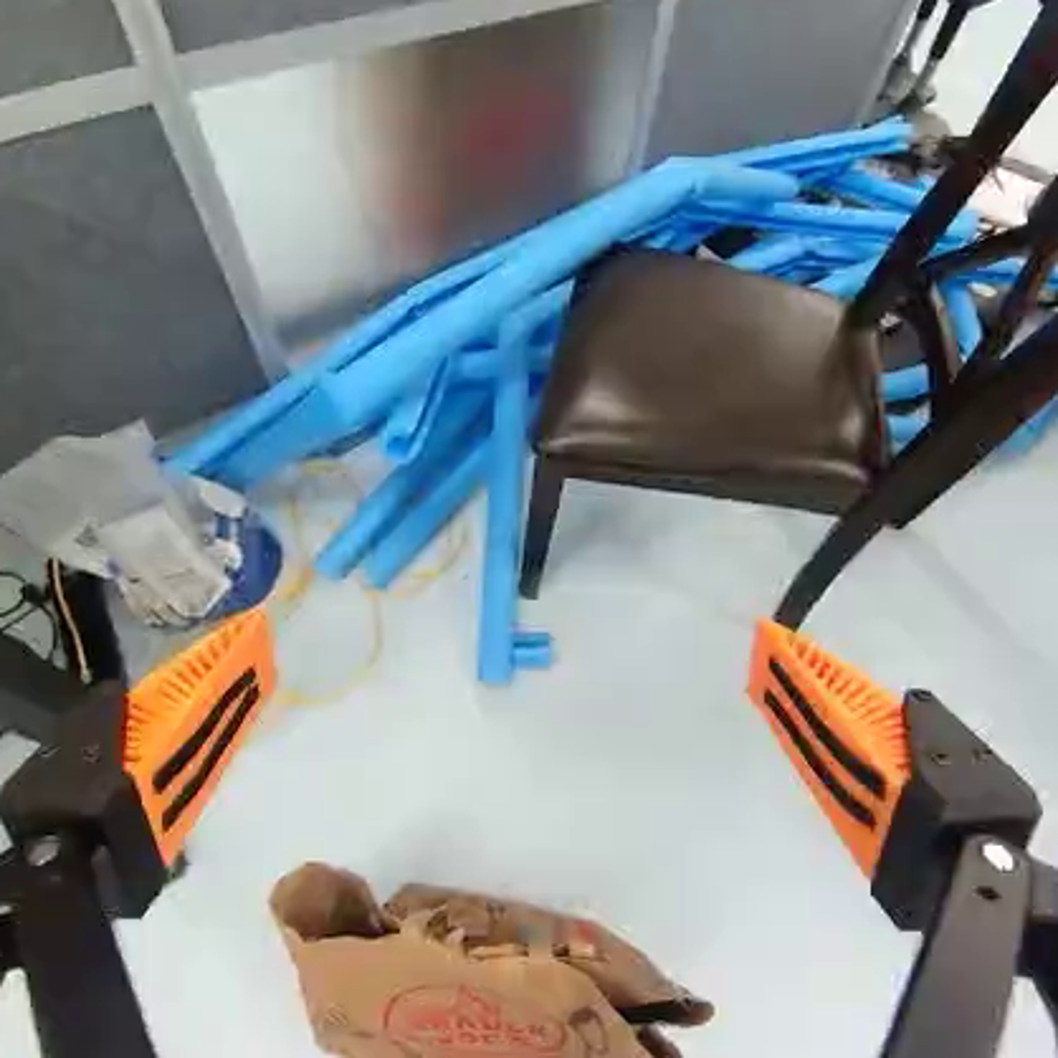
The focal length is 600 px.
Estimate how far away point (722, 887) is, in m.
0.821
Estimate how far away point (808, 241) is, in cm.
127.7
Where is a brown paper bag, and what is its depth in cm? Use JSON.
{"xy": [454, 988], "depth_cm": 54.6}
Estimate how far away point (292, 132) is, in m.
0.839
